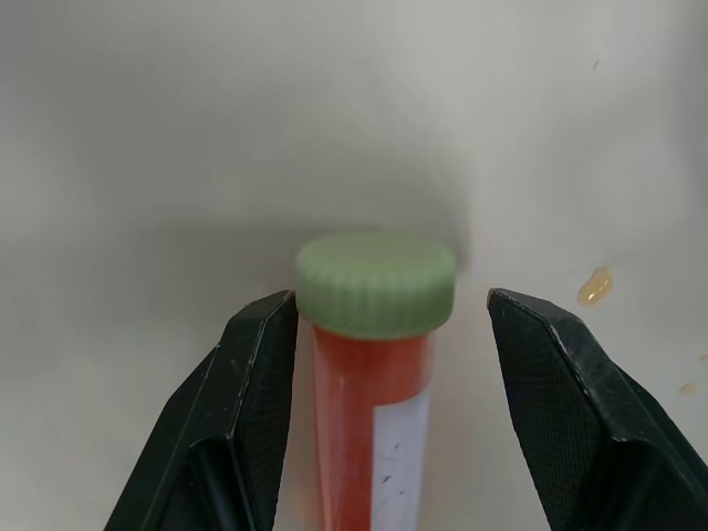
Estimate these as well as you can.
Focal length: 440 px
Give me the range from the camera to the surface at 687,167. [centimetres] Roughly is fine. Around 10 centimetres
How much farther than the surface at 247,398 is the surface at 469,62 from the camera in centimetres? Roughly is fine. Around 3 centimetres
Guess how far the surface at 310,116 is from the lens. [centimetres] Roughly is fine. Around 9 centimetres
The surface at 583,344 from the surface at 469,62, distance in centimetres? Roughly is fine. Around 6 centimetres
